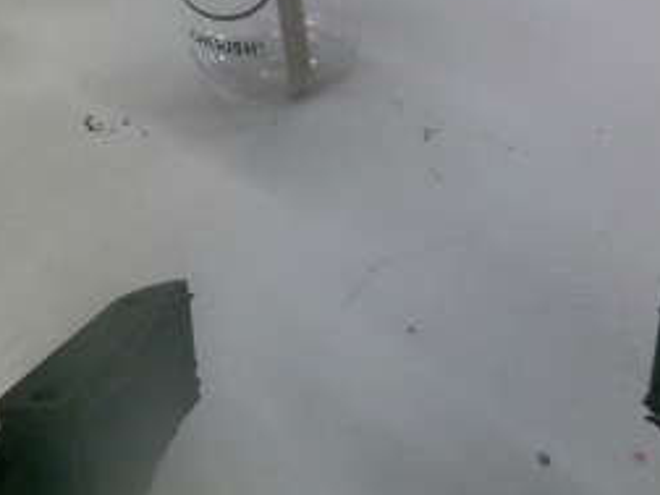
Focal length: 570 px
Q1. What's the camera's distance to the spot at column 548, row 386 in cm?
A1. 13.8

Q2. Which would the camera see as farther away: the spot at column 302, row 281 or the spot at column 540, row 147?
A2. spot at column 540, row 147

Q3. How far away from the viewer does the spot at column 184, row 265 sit in cm?
A3. 17.6

Q4. Work out how far the spot at column 603, row 1 is from the camera's viewpoint. Use cm.
A4. 27.0

Q5. Give the depth of the spot at column 79, row 184 relative to the camera. Use cm.
A5. 20.6

